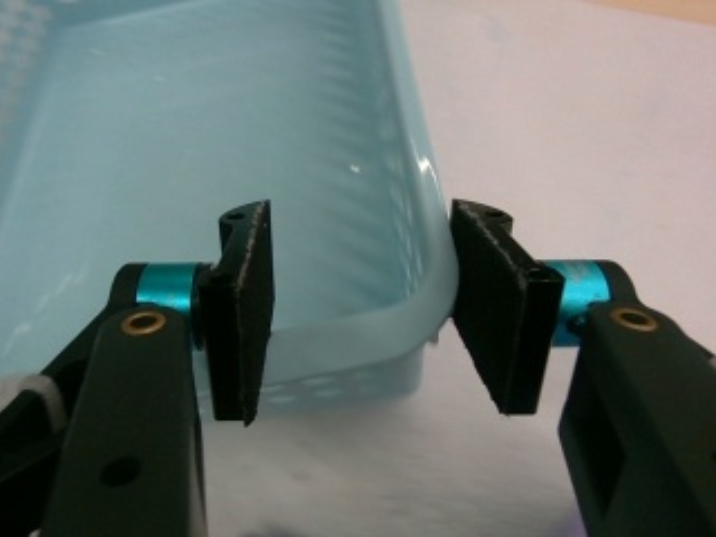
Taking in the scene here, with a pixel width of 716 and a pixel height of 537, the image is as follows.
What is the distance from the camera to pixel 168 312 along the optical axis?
75mm

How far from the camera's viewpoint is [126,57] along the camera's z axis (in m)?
0.27

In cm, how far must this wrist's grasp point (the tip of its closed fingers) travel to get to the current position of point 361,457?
7.9

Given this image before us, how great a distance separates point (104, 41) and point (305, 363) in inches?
11.05

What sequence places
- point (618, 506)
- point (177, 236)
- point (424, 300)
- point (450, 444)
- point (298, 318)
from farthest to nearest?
point (177, 236)
point (298, 318)
point (450, 444)
point (424, 300)
point (618, 506)

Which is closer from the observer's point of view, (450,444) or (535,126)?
(450,444)

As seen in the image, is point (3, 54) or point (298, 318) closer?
point (298, 318)

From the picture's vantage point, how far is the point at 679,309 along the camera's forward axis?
0.18 meters

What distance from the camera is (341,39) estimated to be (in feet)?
0.85

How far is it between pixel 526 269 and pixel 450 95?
18.5 cm

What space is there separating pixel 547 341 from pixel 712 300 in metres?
0.14

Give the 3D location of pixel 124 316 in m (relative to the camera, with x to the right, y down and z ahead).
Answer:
(-0.037, 0.008, 0.074)

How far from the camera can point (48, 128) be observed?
0.812 feet

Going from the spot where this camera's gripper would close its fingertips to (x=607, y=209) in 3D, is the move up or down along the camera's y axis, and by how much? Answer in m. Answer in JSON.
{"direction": "up", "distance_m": 0.031}

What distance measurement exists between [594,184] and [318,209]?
116 millimetres

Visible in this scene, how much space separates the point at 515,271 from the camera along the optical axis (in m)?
0.08

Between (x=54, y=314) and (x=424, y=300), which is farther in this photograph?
(x=54, y=314)

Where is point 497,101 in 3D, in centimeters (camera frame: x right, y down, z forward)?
(6.7, -8.1, 24.0)

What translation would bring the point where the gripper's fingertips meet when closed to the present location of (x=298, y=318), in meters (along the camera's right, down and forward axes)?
(-0.023, 0.013, 0.074)

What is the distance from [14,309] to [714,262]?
0.28m

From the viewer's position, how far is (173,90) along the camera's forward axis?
0.823 feet

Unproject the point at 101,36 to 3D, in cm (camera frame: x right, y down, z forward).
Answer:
(-16.1, -14.5, 29.1)

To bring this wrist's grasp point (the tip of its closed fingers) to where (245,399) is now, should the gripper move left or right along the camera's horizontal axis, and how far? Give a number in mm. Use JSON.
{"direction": "left", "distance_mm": 20}

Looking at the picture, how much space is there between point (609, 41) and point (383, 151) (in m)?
0.14

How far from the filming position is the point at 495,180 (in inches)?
8.56

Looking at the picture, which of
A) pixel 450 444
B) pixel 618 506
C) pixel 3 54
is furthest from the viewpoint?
pixel 3 54

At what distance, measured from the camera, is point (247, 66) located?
25.4 centimetres
